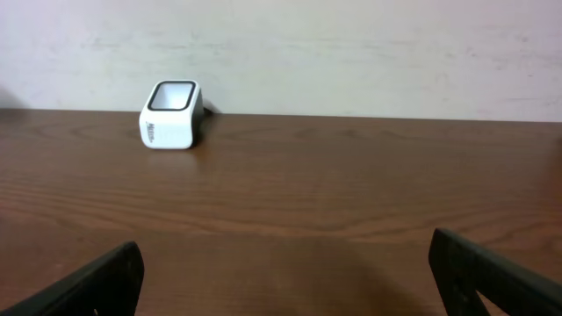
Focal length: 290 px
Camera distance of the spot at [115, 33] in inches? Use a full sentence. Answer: Relative to the camera, the spot at [115, 33] sits at a depth of 21.5 inches.
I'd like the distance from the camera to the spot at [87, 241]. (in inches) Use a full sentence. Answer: The camera is separated from the spot at [87, 241] by 12.3 inches.
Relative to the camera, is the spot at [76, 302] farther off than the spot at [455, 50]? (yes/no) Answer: No.
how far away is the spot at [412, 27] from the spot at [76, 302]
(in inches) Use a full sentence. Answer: The 3D distance between the spot at [76, 302] and the spot at [412, 27] comes to 23.4 inches.
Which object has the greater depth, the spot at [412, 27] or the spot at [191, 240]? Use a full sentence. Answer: Ranking the spot at [412, 27] and the spot at [191, 240] by depth, the farther comes out as the spot at [412, 27].
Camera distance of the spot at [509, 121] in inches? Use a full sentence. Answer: The spot at [509, 121] appears at a camera distance of 23.5 inches.
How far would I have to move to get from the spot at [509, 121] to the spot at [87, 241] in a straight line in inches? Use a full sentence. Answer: The spot at [509, 121] and the spot at [87, 241] sit about 30.5 inches from each other.
